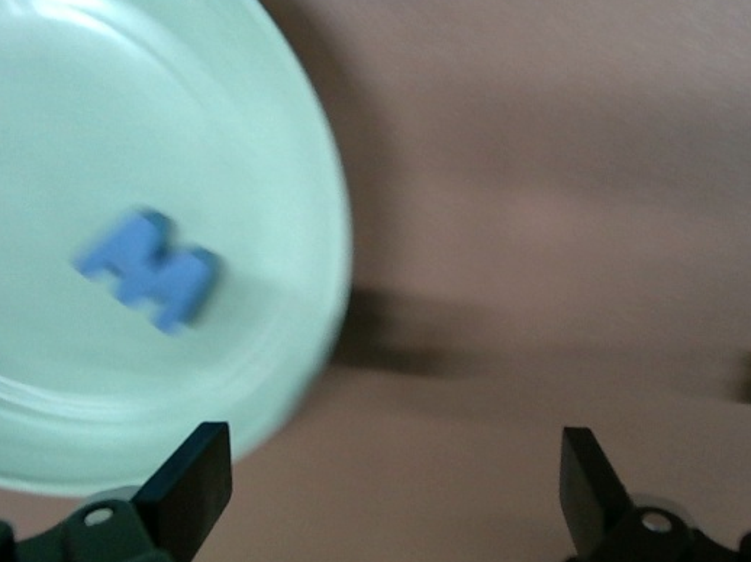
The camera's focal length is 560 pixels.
If someone wants the gripper to back off from the small blue letter at [132, 254], which way, left or right, should they move it in the camera's view? right
Would cropping away the left half of the photo leave the small blue letter at [132, 254] in it? no
